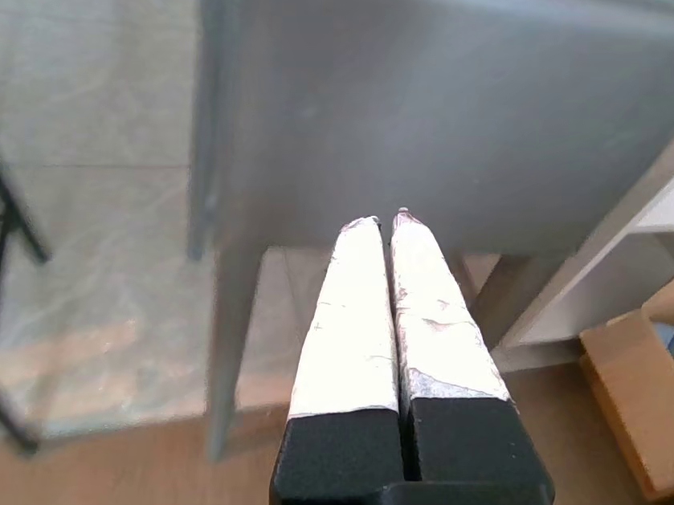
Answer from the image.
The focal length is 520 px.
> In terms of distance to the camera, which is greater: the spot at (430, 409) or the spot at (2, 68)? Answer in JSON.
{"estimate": "spot at (2, 68)"}
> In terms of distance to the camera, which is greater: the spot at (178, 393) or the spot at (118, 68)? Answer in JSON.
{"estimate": "spot at (118, 68)"}
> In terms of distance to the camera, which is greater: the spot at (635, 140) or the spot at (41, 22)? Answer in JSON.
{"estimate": "spot at (41, 22)"}
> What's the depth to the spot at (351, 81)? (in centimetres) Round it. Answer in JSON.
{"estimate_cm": 33}
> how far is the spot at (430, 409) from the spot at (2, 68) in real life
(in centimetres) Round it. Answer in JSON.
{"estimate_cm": 160}
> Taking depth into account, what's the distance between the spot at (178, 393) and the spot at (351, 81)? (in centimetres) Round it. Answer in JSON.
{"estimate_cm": 70}
